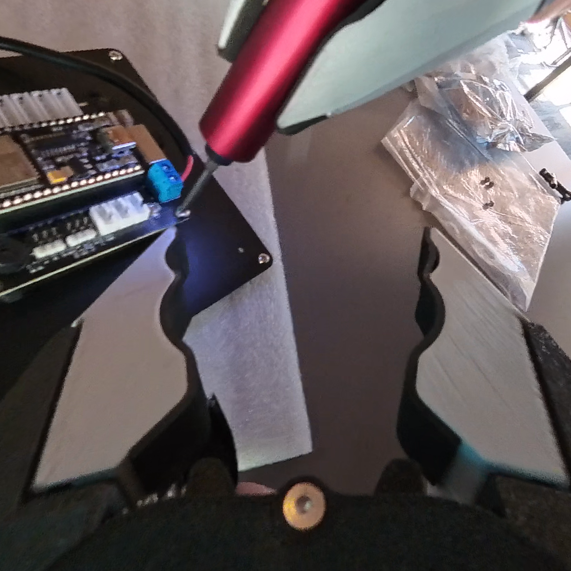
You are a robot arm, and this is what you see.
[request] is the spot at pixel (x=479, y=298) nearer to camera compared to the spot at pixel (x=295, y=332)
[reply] Yes
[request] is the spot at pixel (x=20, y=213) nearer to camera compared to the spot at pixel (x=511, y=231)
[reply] Yes
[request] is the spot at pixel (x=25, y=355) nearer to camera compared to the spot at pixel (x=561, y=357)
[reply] No
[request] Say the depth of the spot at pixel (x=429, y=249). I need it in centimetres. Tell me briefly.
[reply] Maybe 12 cm.
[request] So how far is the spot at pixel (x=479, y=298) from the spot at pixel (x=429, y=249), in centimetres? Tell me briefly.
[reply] About 3 cm apart.
